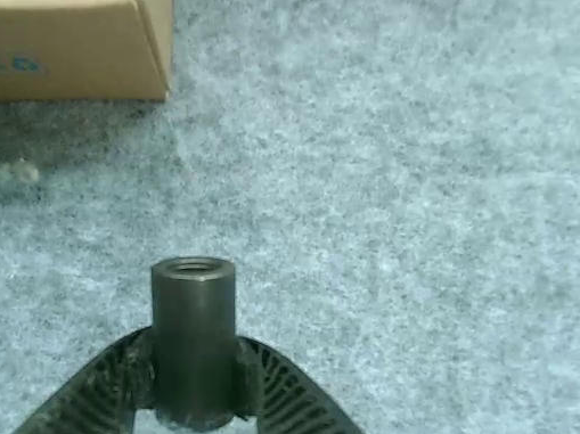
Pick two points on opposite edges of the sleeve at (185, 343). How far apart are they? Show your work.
True size ≈ 1.9 cm
Endpoints: (153, 344), (236, 342)
Size in the image = √((236 - 153)² + (344 - 342)²) = 83 px
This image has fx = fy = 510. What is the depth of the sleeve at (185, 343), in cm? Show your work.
Distance from the camera = focal length · true size / size in the image = 510 · 1.9 / 83 = 11.7 cm
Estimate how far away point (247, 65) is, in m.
0.173
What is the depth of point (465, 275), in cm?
16.0
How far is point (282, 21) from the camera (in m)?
0.176
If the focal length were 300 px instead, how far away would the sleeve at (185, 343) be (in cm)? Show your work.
Distance from the camera = focal length · true size / size in the image = 300 · 1.9 / 83 = 6.9 cm
